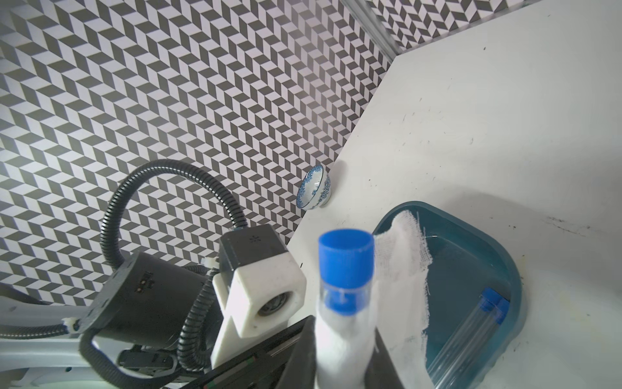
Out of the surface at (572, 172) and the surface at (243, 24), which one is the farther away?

The surface at (243, 24)

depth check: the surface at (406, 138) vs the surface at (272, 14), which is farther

The surface at (272, 14)

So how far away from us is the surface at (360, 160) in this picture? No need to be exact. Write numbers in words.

Fifty-one centimetres

